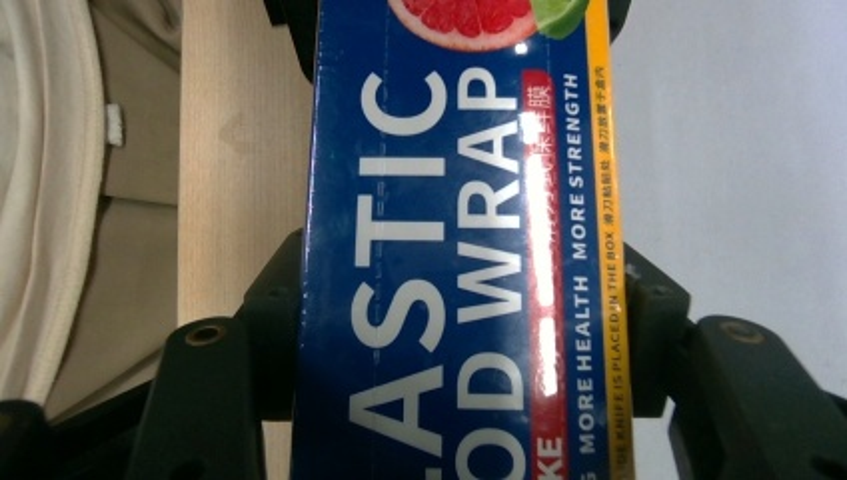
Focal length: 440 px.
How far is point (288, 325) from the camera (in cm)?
7.2
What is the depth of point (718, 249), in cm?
16.3
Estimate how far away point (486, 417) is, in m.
0.07
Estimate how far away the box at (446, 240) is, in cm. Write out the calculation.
Real size ~ 5.4 cm
Opposite edges: (304, 240), (622, 240)
Apparent size = 622 - 304 = 318 px
Depth = focal length * real size / apparent size = 440 * 5.4 / 318 = 7.5 cm
